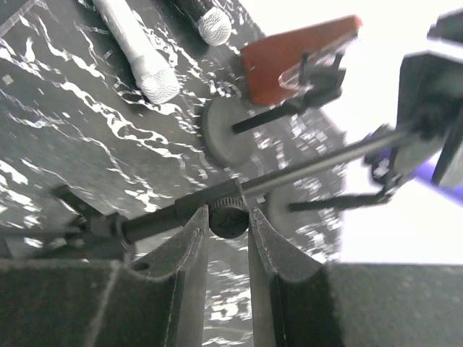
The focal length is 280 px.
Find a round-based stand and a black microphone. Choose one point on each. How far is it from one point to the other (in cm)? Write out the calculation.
Round-based stand: at (230, 148), depth ≈ 43.6 cm
Black microphone: at (213, 24), depth ≈ 42.2 cm
Gap in the image plane ≈ 18.6 cm
Depth gap = 43.6 - 42.2 = 1.4 cm
Straight-line distance = √(gap in the image plane² + depth gap²) = √(18.6² + 1.4²) = 18.7 cm
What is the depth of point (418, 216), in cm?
60.9
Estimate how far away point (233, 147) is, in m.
0.44
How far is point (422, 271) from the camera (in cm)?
3.3
